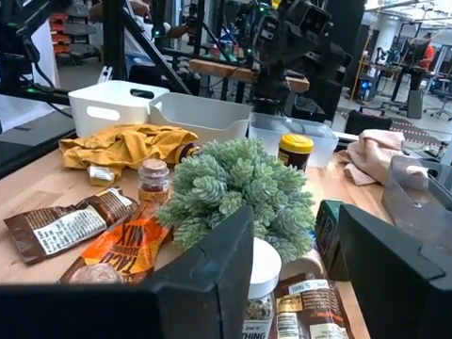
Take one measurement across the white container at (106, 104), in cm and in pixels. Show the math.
True span ≈ 21.2 cm
Edges: (73, 114), (169, 91)
Span in pixels = √((169 - 73)² + (114 - 91)²) = 99 px
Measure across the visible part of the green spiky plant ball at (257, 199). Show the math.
True span ≈ 12.9 cm
Edges: (172, 188), (310, 206)
Span in pixels = √((310 - 172)² + (206 - 188)²) = 139 px
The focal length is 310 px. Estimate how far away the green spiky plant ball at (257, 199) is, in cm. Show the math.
Distance = focal length · true span / span in pixels = 310 · 12.9 / 139 = 28.8 cm
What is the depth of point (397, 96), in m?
4.665
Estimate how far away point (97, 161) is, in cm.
43.7
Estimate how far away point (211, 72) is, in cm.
195.7
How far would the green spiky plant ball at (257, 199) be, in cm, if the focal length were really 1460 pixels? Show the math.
Distance = focal length · true span / span in pixels = 1460 · 12.9 / 139 = 135.5 cm
